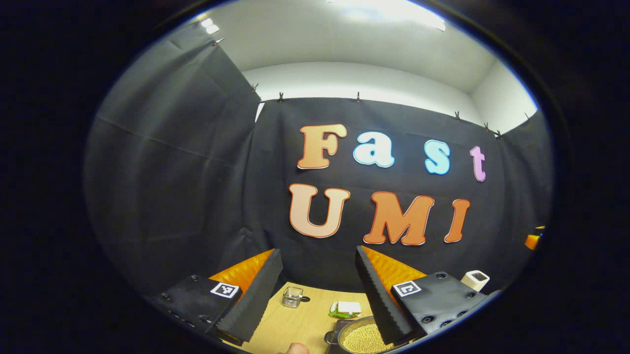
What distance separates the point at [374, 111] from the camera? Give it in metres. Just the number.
0.699

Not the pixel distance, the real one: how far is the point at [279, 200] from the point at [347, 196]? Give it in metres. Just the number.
0.337

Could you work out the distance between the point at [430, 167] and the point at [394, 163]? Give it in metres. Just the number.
0.200

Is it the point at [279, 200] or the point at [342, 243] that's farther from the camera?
point at [279, 200]

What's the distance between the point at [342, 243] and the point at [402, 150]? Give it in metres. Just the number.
0.571

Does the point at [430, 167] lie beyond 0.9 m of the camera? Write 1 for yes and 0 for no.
0

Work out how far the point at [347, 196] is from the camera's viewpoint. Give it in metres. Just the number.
0.681

